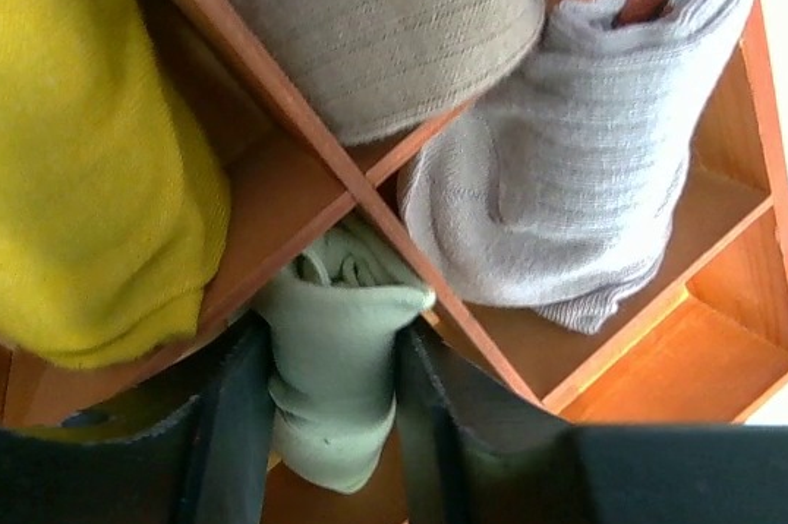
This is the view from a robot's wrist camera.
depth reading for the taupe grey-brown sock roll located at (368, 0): 8.2 cm.
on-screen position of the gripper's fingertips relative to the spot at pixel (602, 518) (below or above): Above.
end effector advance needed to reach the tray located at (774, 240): 2.2 cm.
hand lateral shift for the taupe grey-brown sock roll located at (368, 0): Right by 0.7 cm.
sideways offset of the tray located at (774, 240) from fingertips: Right by 12.2 cm.
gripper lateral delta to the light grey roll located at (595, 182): Right by 5.2 cm.
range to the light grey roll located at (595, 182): 11.1 cm.
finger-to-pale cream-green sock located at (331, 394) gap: 3.0 cm.
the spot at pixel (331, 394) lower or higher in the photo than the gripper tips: Lower.
